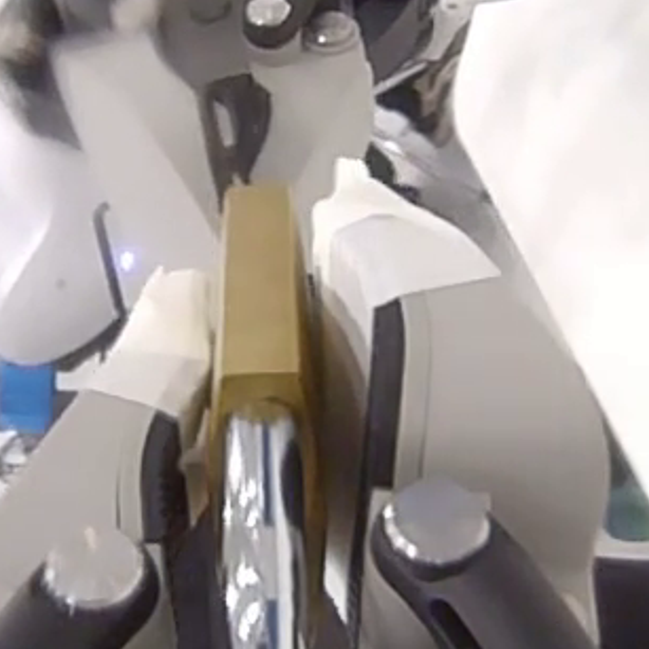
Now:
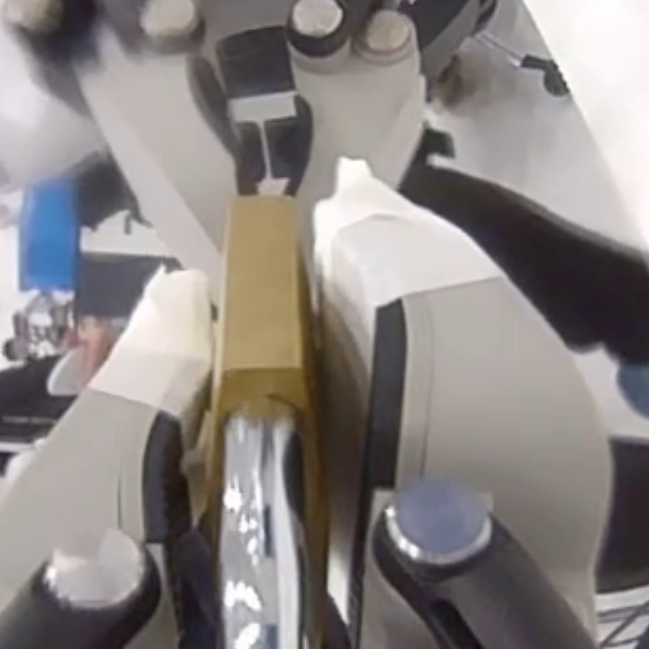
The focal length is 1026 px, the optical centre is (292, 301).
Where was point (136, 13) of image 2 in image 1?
moved
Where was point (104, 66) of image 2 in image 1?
moved
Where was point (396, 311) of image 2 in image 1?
moved
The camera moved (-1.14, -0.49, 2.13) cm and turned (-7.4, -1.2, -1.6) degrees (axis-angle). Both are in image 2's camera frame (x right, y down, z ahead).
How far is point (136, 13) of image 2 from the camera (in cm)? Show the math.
Match in image 1: it moved, so can't triangulate
Depth by eye ≈ 18.4 cm
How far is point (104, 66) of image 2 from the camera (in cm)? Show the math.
Match in image 1: it moved, so can't triangulate
Depth by eye ≈ 19.1 cm
